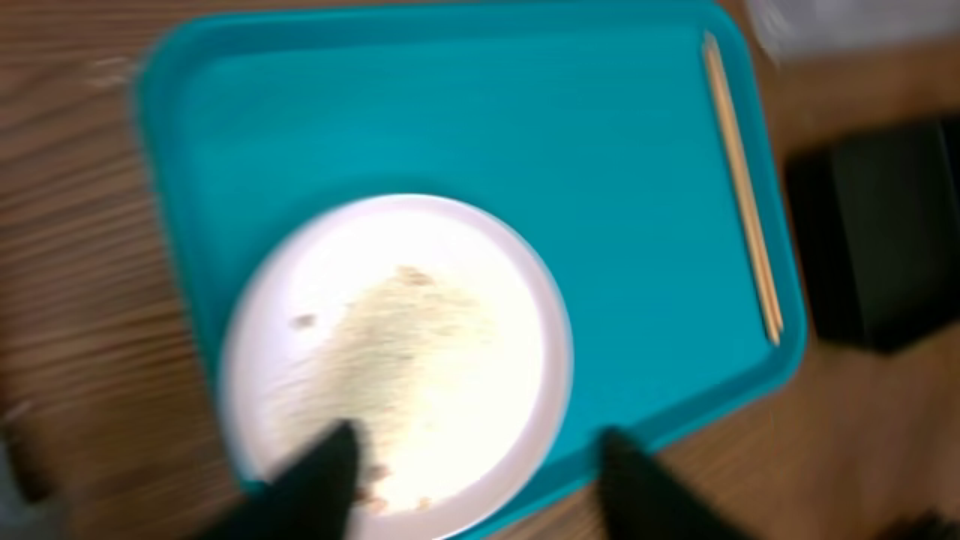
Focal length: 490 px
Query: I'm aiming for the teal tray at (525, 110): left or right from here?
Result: right
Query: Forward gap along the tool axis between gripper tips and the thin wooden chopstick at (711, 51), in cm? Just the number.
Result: 34.7
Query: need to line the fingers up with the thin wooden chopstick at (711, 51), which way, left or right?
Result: right
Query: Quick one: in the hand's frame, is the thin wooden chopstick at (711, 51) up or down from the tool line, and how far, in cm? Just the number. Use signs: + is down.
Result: -6.0
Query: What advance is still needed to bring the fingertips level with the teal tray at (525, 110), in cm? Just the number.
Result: 25.9
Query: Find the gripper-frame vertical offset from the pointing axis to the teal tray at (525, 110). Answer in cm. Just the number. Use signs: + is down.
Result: -2.7
